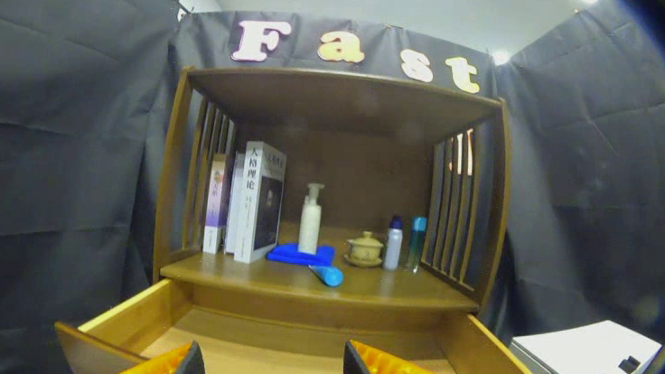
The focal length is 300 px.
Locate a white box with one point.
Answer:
(590,359)

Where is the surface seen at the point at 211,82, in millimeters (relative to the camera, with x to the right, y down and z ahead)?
(-194, -212, 449)

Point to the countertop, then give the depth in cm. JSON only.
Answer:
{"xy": [409, 294], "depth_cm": 44.9}

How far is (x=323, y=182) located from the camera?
0.750m

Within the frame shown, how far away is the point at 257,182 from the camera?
0.533 metres

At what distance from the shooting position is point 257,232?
54.9 cm

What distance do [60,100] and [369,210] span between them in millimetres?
1016

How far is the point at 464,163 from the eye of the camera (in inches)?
21.96

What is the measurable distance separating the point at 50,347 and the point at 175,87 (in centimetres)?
125.6

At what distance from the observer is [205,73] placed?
42.0 centimetres

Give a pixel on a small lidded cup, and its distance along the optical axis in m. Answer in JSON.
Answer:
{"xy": [364, 249], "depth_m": 0.612}

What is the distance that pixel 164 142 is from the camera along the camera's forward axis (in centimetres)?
98.1

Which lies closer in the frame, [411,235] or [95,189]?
[411,235]

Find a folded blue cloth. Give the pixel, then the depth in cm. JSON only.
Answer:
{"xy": [296, 257], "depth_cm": 58.0}

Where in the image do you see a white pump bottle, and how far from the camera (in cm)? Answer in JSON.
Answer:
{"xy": [310, 219], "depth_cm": 63.2}

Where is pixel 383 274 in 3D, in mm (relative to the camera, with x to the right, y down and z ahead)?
(109, 198, 573)

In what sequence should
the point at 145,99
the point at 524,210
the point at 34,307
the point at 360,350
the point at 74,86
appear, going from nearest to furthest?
1. the point at 360,350
2. the point at 34,307
3. the point at 74,86
4. the point at 145,99
5. the point at 524,210

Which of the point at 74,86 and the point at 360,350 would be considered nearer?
the point at 360,350

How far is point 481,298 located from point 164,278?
1.652ft

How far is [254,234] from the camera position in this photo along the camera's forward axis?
53.7 cm

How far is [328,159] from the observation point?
2.482 feet

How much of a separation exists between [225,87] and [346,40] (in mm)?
1207
